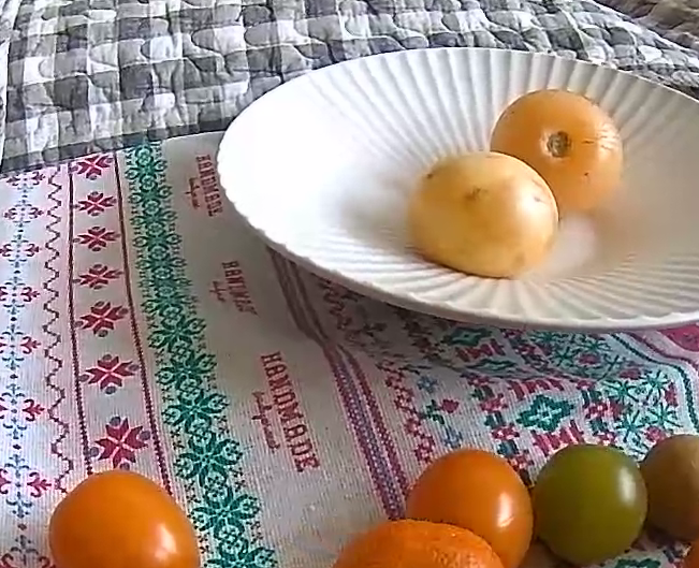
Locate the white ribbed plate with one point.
(332,171)
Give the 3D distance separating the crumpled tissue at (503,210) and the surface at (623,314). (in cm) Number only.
Not in frame.
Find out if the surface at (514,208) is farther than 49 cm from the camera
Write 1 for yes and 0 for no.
0
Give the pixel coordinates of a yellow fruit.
(483,212)
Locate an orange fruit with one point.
(558,147)
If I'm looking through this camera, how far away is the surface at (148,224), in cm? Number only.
32
